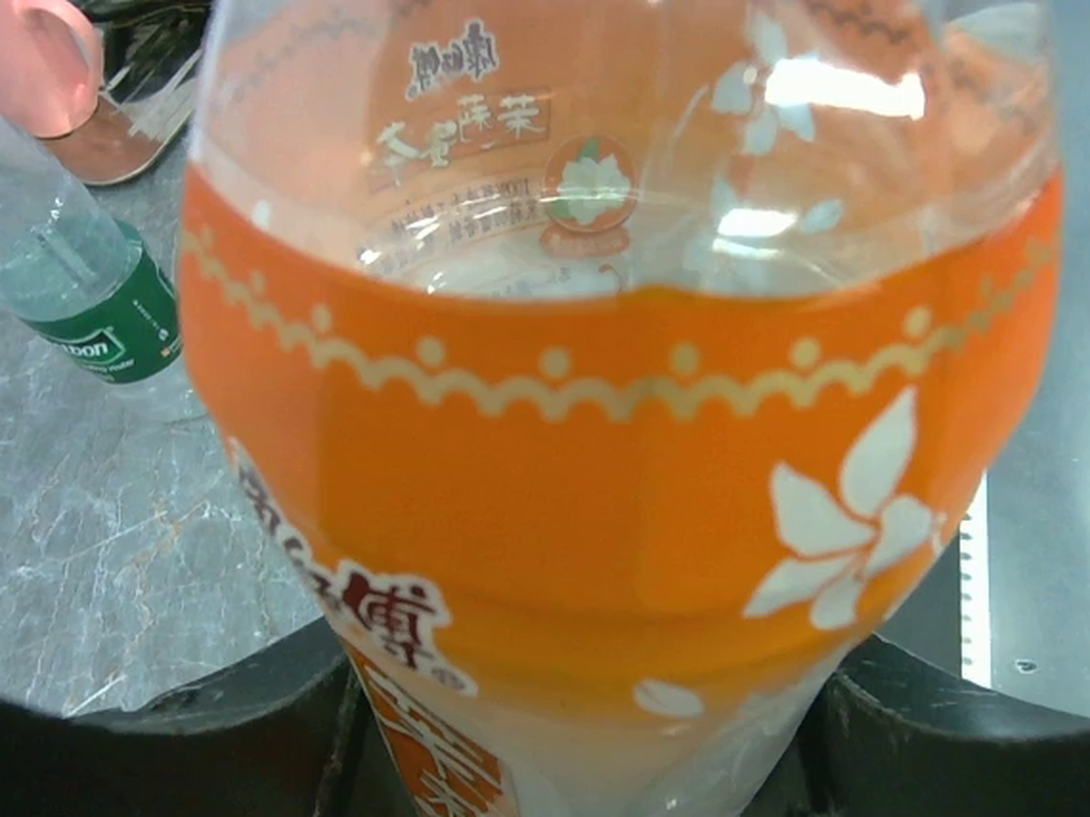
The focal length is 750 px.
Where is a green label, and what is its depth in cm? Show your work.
Pixel: (127, 335)
Endpoints: (78, 364), (164, 274)
Size in pixels = √((164 − 78)² + (364 − 274)²) = 124 px
Physical size ≈ 6.0 cm
Depth = focal length × physical size ÷ size in pixels = 750 × 6.0 ÷ 124 = 36.3 cm
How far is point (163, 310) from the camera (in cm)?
36.9
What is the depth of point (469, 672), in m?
0.06
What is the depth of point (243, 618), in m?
0.39
